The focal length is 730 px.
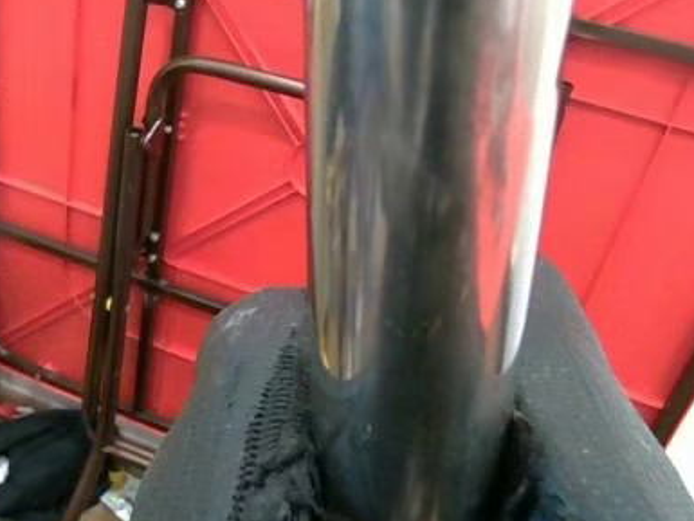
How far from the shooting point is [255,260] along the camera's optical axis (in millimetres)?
850

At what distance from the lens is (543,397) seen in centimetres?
6.8

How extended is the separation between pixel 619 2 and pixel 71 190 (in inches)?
25.02

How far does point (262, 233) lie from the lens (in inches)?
32.78

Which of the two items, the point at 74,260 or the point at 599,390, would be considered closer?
the point at 599,390

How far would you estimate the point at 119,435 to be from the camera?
0.999 m

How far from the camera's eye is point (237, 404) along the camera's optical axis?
0.066m

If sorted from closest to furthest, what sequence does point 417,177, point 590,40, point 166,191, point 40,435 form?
point 417,177
point 590,40
point 166,191
point 40,435

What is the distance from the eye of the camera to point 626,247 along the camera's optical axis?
0.745 meters

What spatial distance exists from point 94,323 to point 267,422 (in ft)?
2.792

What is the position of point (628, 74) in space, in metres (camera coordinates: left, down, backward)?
(-0.252, -0.167, -0.667)

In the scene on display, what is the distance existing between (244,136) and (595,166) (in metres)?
0.358

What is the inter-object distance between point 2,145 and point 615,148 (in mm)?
698

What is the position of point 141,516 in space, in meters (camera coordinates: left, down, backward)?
(0.017, 0.021, -0.061)

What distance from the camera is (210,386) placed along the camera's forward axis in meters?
0.069

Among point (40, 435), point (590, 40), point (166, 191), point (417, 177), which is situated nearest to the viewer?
point (417, 177)

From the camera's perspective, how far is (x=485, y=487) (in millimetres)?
65

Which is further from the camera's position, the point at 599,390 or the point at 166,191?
the point at 166,191

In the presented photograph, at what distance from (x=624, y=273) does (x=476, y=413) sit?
744mm

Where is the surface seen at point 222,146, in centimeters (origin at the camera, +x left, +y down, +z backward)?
(13.7, -12.5, -79.7)

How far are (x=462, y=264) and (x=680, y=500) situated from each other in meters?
0.026

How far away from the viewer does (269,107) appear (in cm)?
76.2
